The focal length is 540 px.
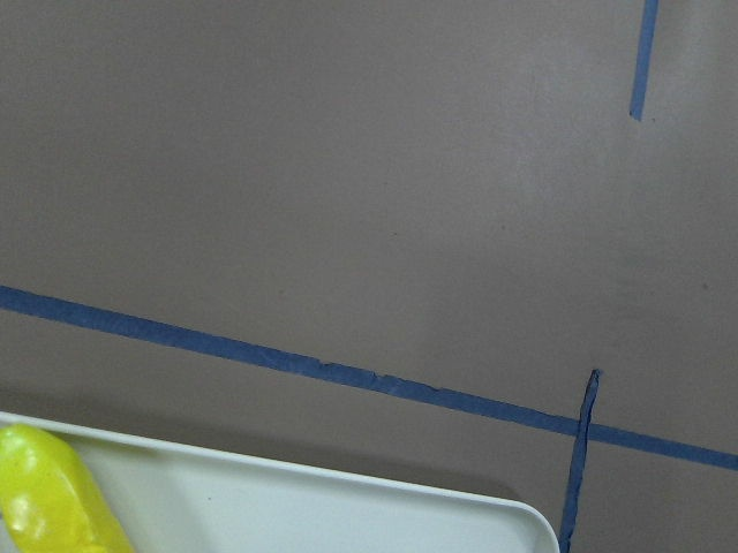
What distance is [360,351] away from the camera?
0.283 meters

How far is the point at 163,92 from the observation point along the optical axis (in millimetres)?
264

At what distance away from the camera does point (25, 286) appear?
9.44 inches

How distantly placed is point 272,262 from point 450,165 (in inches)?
4.59

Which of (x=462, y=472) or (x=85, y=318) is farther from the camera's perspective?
(x=462, y=472)

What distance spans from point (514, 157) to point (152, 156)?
202 mm

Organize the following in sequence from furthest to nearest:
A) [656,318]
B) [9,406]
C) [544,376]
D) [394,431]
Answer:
1. [656,318]
2. [544,376]
3. [394,431]
4. [9,406]

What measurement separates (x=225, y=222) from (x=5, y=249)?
3.80 inches

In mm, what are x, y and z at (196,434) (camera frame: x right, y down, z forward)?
(-82, 74, 255)

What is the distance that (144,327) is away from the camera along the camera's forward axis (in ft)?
0.830

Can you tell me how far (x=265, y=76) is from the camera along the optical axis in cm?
28.0

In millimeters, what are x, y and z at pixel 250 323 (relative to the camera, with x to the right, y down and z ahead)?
(-59, 22, 268)

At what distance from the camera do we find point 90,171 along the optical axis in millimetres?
252

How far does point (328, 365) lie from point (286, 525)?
0.079m

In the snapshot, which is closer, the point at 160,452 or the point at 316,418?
the point at 160,452

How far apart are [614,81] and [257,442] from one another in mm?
312

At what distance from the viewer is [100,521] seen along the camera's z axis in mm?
216

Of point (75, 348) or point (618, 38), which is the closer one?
point (75, 348)

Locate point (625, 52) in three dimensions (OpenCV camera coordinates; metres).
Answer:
(0.169, -0.151, 0.354)

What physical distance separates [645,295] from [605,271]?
0.109 ft

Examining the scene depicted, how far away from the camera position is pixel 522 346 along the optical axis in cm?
31.2

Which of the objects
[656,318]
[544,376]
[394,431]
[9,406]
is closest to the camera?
[9,406]

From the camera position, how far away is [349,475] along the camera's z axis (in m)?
0.263
